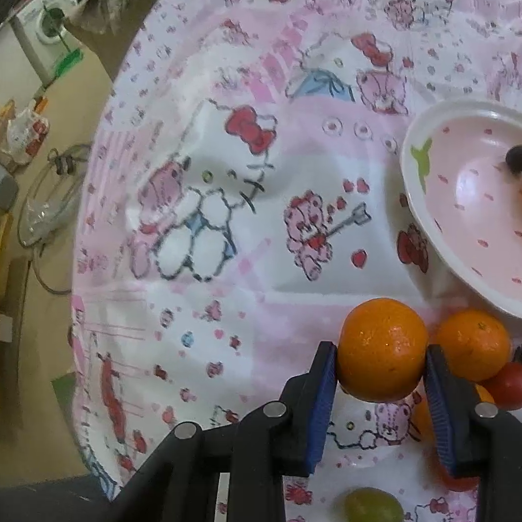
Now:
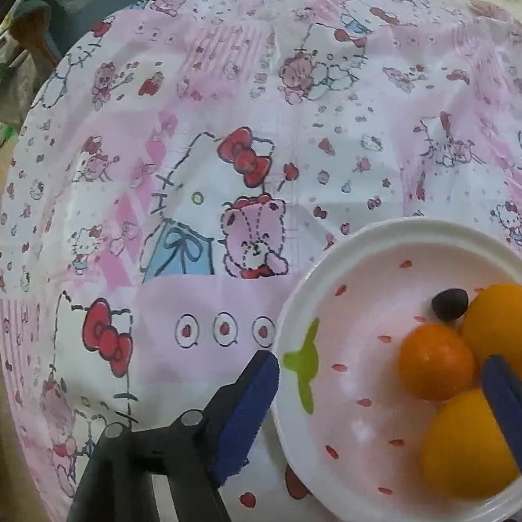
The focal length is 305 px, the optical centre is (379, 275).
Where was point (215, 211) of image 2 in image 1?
[351, 72]
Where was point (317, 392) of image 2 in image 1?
[428, 184]
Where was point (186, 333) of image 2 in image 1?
[331, 127]
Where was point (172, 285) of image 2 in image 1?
[320, 101]
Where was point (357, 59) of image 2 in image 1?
[445, 10]
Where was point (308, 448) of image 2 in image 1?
[423, 213]
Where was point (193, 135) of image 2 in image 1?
[322, 33]
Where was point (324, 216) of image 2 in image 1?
[433, 89]
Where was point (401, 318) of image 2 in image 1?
[484, 164]
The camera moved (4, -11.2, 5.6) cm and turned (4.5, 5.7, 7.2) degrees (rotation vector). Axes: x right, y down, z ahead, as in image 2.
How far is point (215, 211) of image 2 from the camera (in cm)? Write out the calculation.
Match in image 1: (351, 72)
Lens distortion: too large to triangulate
Estimated depth ≈ 17.5 cm
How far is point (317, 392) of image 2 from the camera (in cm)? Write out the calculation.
Match in image 1: (428, 184)
Lens distortion: too large to triangulate
Estimated depth ≈ 15.4 cm
